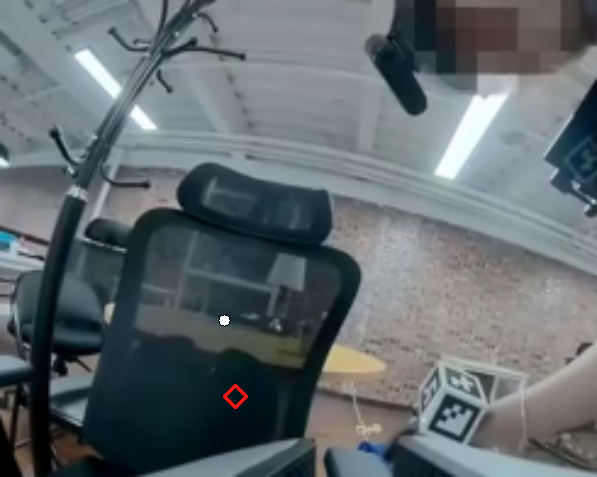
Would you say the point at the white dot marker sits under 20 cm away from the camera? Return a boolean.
false
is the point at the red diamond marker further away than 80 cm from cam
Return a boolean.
false
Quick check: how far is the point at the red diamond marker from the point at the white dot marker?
14.7 cm
